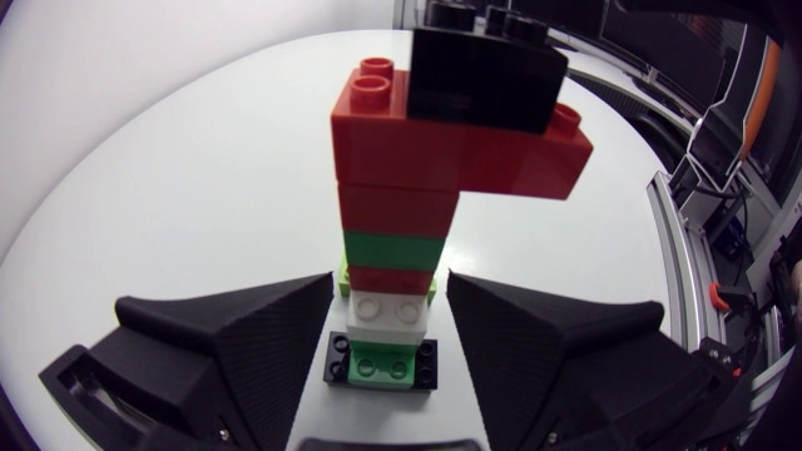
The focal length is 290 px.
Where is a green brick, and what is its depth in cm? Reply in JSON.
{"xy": [377, 251], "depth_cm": 9.6}
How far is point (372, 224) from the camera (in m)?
0.086
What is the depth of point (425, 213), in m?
0.082
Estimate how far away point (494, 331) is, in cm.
7.5
